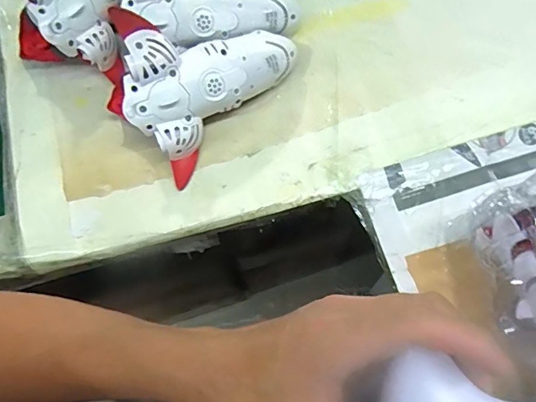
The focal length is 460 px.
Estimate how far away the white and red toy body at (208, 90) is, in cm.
37.8
